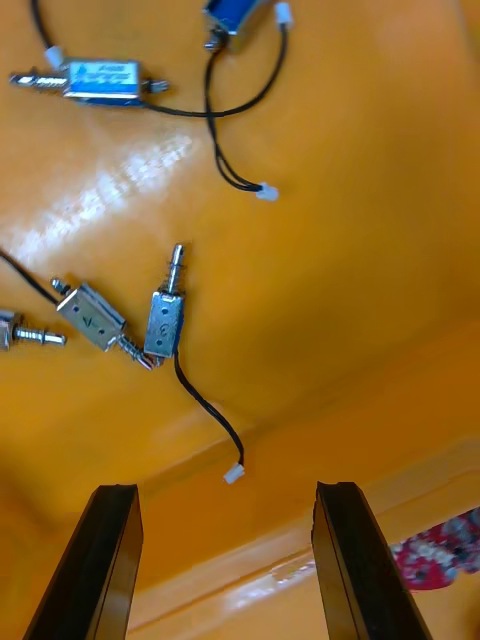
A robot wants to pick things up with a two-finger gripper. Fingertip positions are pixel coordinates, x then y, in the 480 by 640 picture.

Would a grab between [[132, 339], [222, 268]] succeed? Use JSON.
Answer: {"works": false, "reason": "blocked"}

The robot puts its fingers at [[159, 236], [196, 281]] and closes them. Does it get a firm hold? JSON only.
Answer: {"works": false, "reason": "slips"}

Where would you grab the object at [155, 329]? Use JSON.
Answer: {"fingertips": [[131, 291], [209, 302]]}

